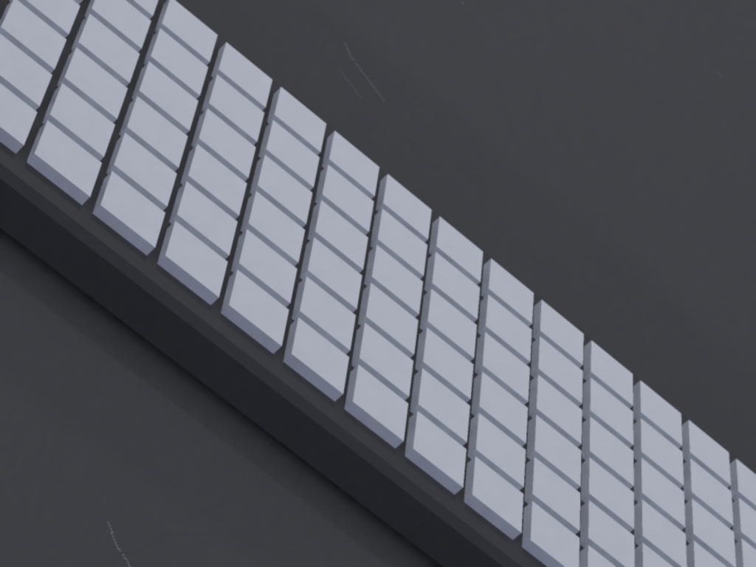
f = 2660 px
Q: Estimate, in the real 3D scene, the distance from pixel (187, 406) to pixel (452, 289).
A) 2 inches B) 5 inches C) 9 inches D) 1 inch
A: B) 5 inches
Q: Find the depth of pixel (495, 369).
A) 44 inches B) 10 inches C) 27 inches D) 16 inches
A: C) 27 inches
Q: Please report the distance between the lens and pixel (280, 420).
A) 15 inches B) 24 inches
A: B) 24 inches
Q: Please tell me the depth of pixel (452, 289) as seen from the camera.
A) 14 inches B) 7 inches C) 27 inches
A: C) 27 inches
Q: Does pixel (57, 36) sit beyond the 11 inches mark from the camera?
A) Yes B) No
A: A) Yes
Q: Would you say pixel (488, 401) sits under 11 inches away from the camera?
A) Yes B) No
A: B) No
